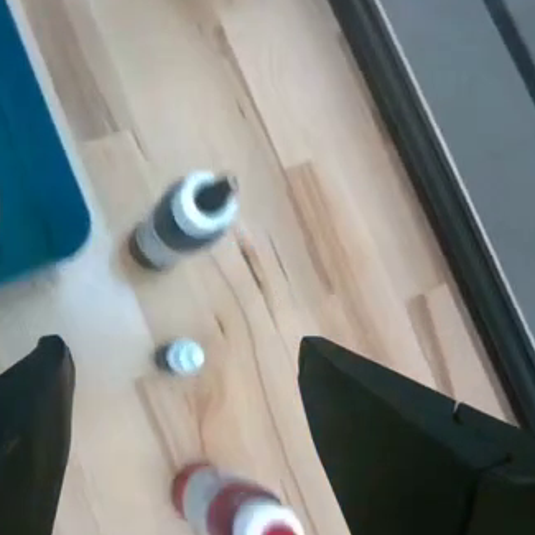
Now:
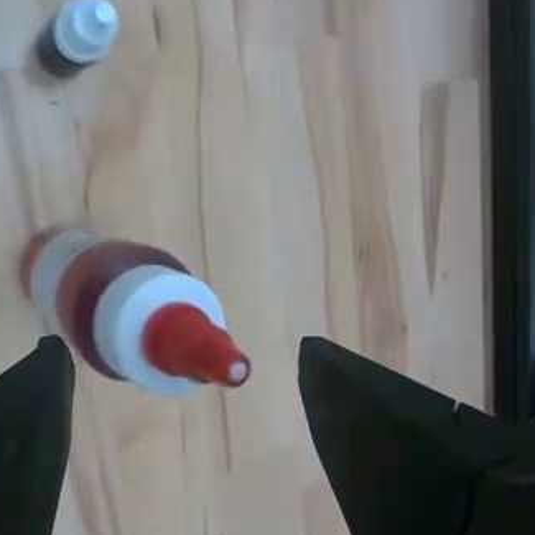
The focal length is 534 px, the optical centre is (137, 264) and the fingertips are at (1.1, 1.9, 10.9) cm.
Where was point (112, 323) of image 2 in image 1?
out of view
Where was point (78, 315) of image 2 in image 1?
[223, 533]
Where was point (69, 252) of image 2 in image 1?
[208, 493]
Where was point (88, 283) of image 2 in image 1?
[224, 513]
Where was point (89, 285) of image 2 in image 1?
[225, 514]
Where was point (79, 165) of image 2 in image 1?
[194, 423]
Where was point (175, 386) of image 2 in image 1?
out of view
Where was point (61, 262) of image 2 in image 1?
[204, 499]
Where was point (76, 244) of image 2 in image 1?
[209, 486]
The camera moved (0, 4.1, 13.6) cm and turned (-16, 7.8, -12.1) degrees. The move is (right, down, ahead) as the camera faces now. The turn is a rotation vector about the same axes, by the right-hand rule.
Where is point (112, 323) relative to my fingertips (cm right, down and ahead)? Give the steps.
Same point in image 1: out of view, so can't triangulate
Depth ≈ 11.5 cm
Right of the camera = (x - centre x) × depth / focal length = (112 - 137) × 11.5 / 534 = -0.5 cm
Down from the camera = (y - centre y) × depth / focal length = (323 - 264) × 11.5 / 534 = 1.3 cm
Offset = (right, down, depth) - fingertips = (-0.5, 1.3, 11.5) - (1.1, 1.9, 10.9) = (-1.6, -0.6, 0.6) cm
Between the fingers? maybe
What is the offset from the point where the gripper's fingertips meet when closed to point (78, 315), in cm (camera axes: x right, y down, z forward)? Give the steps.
Same point in image 1: (223, 533)
Lens distortion: too large to triangulate
Depth ≈ 12.9 cm
Right of the camera = (x - centre x) × depth / focal length = (78 - 137) × 12.9 / 534 = -1.4 cm
Down from the camera = (y - centre y) × depth / focal length = (315 - 264) × 12.9 / 534 = 1.2 cm
Offset = (right, down, depth) - fingertips = (-1.4, 1.2, 12.9) - (1.1, 1.9, 10.9) = (-2.5, -0.7, 2.0) cm
Between the fingers? no
